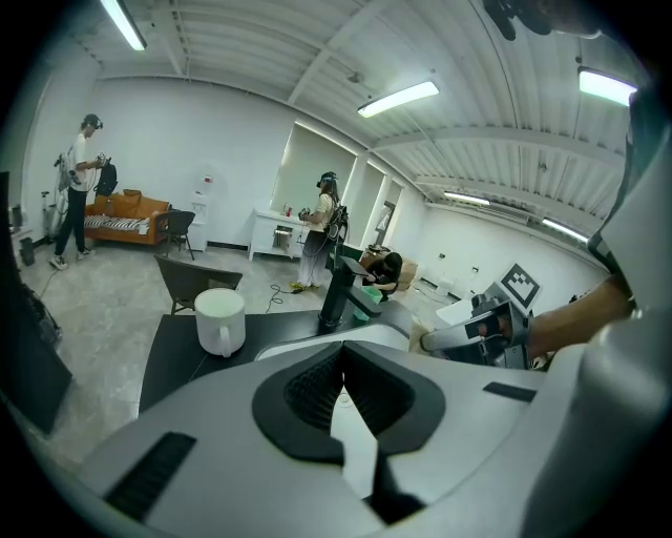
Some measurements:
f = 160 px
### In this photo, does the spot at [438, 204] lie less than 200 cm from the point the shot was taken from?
no

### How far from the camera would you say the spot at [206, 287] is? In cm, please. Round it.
68 cm

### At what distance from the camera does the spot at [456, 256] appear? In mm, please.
4173 mm

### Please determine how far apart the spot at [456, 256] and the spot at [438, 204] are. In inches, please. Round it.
70 in

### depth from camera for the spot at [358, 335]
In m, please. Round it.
0.42 m

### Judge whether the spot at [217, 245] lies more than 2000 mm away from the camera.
yes

